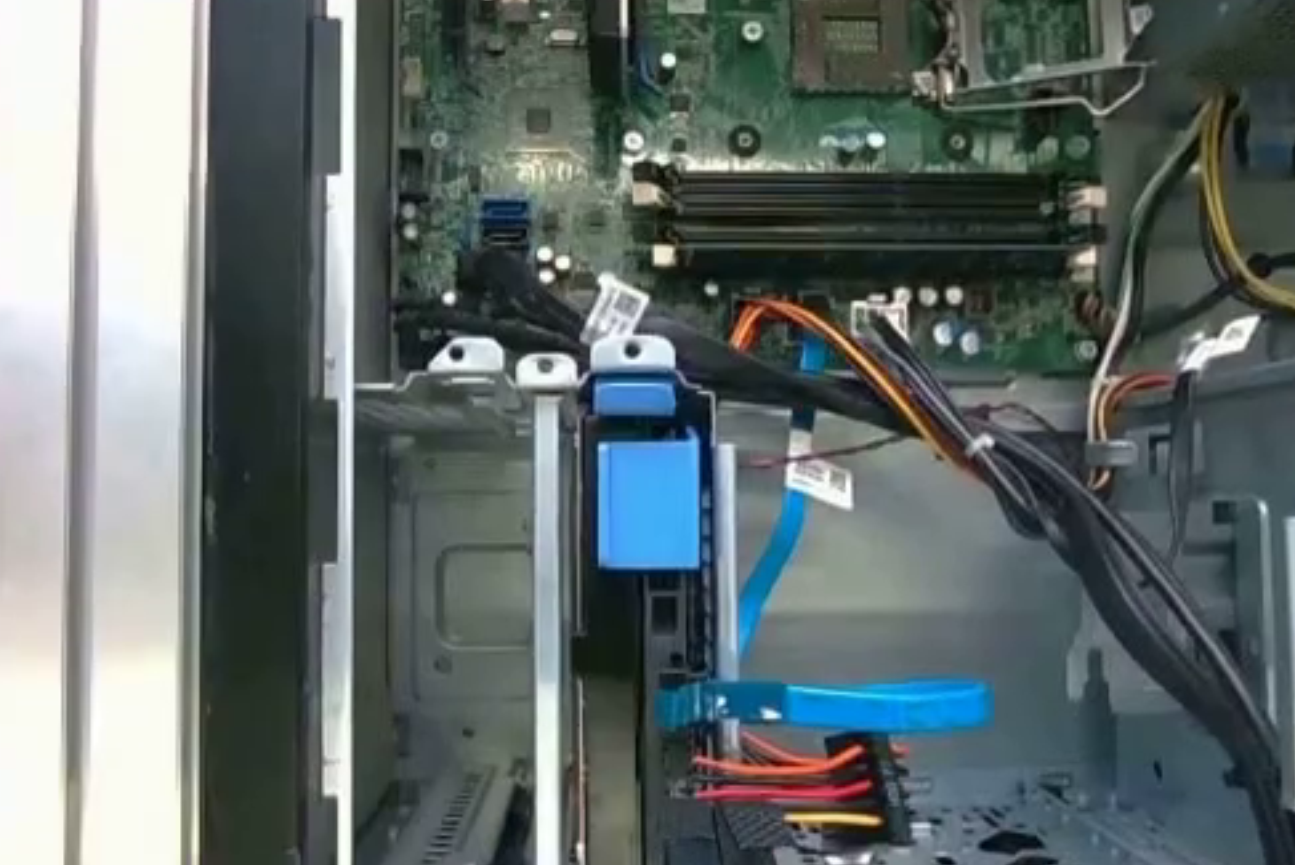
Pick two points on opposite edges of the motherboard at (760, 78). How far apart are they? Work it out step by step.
Actual size ≈ 23.0 cm
Endpoints: (403, 76), (1071, 81)
Size in pixels = √((1071 - 403)² + (81 - 76)²) = 668 px
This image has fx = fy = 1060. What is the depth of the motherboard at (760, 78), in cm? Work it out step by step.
Depth = focal length · actual size / size in pixels = 1060 · 23.0 / 668 = 36.5 cm
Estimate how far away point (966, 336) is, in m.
0.36
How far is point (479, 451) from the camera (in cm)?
36.9
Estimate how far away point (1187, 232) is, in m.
0.38
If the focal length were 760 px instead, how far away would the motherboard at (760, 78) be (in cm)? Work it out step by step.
Depth = focal length · actual size / size in pixels = 760 · 23.0 / 668 = 26.2 cm
